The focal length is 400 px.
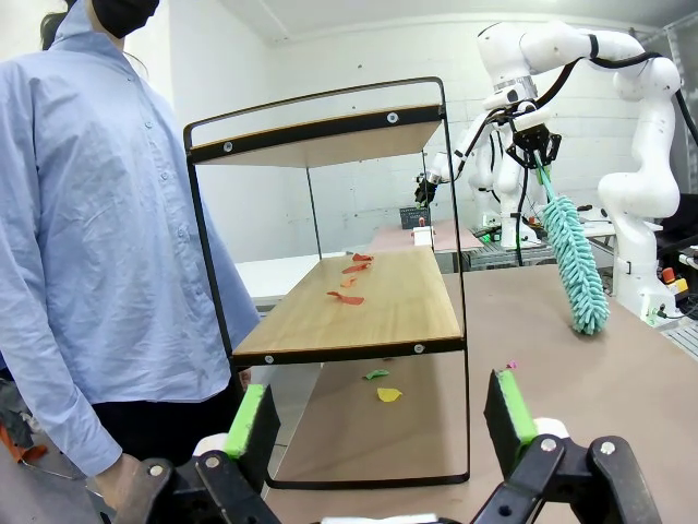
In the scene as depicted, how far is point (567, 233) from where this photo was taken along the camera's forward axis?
0.660m

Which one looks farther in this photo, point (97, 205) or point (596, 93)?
point (596, 93)

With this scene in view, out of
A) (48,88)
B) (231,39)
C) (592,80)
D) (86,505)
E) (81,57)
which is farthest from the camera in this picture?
(592,80)

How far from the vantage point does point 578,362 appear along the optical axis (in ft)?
1.686

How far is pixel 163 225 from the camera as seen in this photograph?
50.5 centimetres

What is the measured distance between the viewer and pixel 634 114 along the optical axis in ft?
10.228

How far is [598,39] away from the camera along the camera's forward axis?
0.618 meters

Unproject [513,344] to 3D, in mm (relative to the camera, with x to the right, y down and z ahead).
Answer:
(274, 127, 615)

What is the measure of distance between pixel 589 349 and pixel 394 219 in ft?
10.260

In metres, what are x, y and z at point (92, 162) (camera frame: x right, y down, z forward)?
(-0.311, -0.128, 0.396)

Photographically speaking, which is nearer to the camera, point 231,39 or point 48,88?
point 48,88

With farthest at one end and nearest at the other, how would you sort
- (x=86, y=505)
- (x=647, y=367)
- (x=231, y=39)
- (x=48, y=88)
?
(x=231, y=39), (x=86, y=505), (x=647, y=367), (x=48, y=88)

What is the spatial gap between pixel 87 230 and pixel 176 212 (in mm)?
157

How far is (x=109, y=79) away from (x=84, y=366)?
39.3 centimetres

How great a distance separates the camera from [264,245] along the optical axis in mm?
2929

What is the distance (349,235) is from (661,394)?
335.3 centimetres

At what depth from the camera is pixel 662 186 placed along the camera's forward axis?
700 millimetres

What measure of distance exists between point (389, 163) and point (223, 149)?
3.362 metres

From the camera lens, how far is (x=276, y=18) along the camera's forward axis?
2.868m

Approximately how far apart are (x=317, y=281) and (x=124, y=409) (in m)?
0.326

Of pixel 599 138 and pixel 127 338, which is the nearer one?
pixel 127 338

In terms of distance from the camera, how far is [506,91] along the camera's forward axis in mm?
689

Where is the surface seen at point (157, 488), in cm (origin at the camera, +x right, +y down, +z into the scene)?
(-5.1, 5.8, 8.5)
